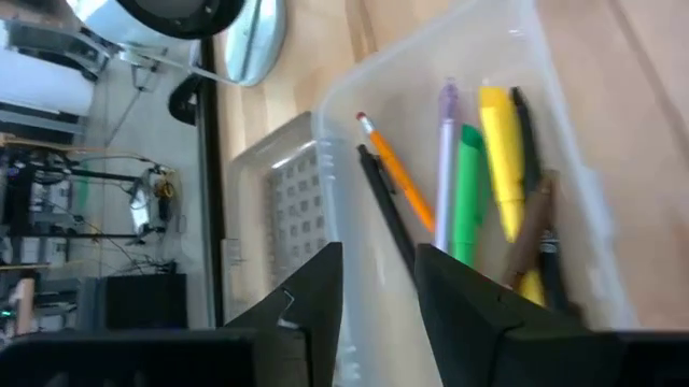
(1) If I stand where the camera is, which way do I move my hand to go from the yellow pen located at (501, 145) to the black pen located at (387, 208), left or right?
Solution: left
(2) Would telling the robot to swing its gripper rightward in the camera frame send it toward it or away from it, with respect to the pale purple pen located at (444, 156)?
Solution: toward it
(3) Does nudging the yellow pen located at (501, 145) toward the right edge of the picture mean closing in on the black pen located at (387, 208) sideways?
Solution: no
(4) If I widen the canvas only on the side opposite where the green pen located at (463, 191) lies relative to the gripper, do I extend the right or left edge?
Solution: left
